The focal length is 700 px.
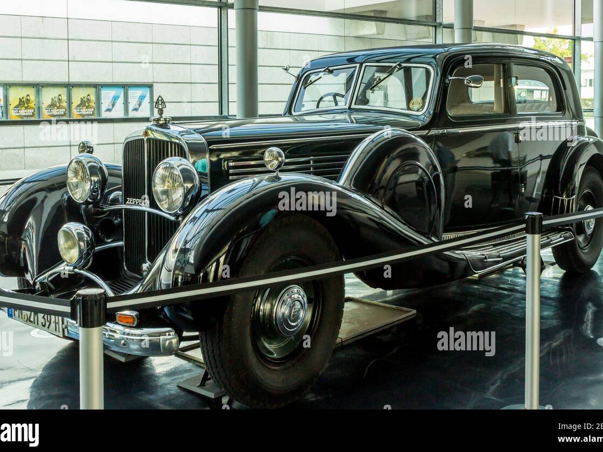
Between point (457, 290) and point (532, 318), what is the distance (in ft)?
8.45

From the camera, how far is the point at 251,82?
27.0 feet

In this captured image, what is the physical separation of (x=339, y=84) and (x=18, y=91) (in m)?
4.11

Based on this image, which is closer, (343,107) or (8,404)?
(8,404)

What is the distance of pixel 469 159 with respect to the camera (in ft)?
16.1

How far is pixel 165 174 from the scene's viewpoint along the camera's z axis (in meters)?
3.45

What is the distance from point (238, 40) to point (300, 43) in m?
1.86

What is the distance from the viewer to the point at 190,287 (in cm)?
226

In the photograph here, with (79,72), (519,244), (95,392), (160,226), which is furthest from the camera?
(79,72)

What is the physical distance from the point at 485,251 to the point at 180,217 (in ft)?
6.80

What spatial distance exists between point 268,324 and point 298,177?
28.2 inches

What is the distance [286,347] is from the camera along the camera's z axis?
3369 millimetres

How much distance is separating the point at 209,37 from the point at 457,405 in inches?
265

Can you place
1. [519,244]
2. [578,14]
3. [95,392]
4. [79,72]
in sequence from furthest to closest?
[578,14] → [79,72] → [519,244] → [95,392]

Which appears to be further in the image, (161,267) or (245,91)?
(245,91)

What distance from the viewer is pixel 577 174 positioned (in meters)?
5.43

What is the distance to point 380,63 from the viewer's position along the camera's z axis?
499 cm

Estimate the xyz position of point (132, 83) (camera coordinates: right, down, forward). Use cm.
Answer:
(-203, -171, 839)

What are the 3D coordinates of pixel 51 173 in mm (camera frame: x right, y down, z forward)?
(-1579, -331, 4416)

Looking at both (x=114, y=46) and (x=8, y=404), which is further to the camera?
(x=114, y=46)

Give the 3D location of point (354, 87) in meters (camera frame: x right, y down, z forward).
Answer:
(0.39, -1.01, 5.09)

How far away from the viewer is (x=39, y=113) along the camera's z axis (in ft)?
25.4

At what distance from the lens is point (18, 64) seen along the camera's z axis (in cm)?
761
